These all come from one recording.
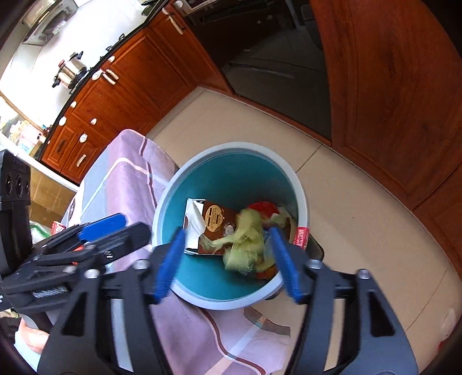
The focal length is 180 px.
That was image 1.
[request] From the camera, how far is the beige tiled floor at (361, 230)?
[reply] 18.0 inches
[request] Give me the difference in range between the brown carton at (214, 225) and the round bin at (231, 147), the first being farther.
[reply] 3.0 inches
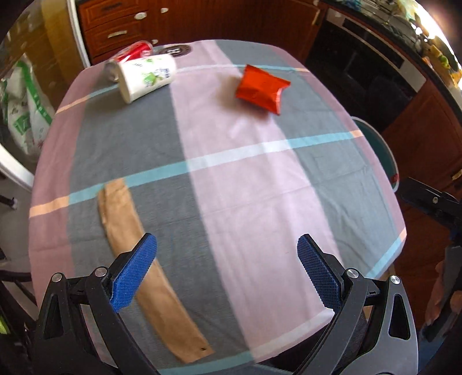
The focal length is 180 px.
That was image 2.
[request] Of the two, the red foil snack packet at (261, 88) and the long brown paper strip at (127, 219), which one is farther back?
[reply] The red foil snack packet
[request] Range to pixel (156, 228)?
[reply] 6.2 inches
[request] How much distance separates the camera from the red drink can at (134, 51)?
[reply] 8.8 inches
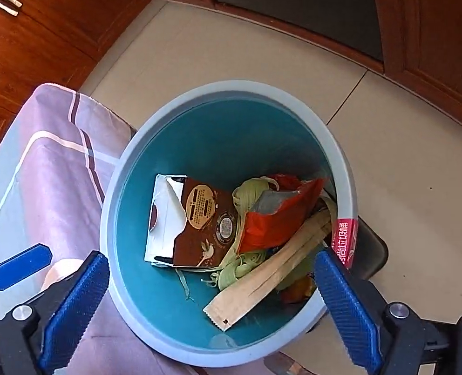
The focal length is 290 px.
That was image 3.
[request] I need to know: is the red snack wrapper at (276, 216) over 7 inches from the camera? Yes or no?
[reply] Yes
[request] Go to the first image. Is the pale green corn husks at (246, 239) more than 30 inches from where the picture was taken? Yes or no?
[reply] No
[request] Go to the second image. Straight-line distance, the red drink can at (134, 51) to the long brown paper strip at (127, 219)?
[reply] 11.9 inches
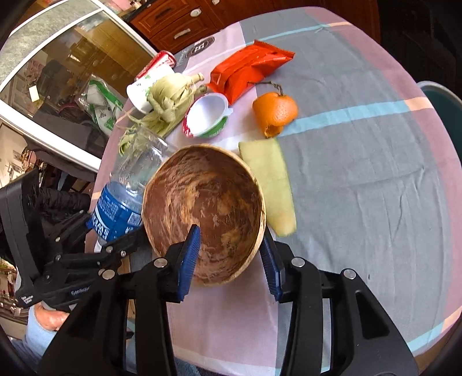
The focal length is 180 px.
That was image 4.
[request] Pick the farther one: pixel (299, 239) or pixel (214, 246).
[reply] Pixel (214, 246)
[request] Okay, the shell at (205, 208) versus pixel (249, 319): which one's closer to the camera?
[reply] Pixel (249, 319)
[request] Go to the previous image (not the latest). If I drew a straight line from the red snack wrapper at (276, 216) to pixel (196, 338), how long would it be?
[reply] 5.7 inches
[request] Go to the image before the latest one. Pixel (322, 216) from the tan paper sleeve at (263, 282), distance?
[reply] 4.5 inches
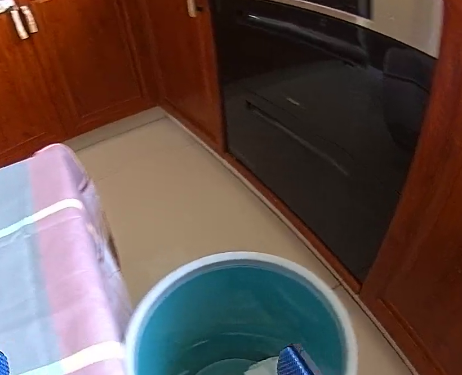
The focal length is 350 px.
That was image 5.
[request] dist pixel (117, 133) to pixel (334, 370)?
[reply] 51.8 inches
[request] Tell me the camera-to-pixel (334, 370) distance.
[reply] 12.2 inches
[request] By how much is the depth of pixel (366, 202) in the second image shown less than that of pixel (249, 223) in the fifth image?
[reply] 32.5 inches
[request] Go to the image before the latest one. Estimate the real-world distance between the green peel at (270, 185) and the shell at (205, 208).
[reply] 2.3 inches
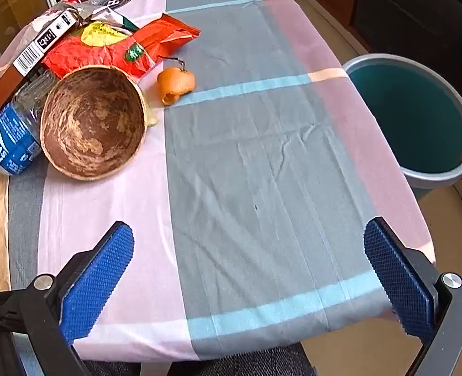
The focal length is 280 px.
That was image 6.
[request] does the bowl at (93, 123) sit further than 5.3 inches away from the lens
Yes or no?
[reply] Yes
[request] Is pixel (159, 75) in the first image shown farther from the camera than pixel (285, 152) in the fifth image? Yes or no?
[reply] Yes
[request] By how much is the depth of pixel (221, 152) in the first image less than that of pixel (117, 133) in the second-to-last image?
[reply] 44.8 inches
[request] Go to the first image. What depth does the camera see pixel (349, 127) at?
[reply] 15.2 inches
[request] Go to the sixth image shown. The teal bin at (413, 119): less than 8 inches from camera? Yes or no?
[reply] No
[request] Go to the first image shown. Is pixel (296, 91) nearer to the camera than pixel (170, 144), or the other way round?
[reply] Pixel (296, 91)
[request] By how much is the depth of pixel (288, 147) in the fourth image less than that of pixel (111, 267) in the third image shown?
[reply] 4.2 inches
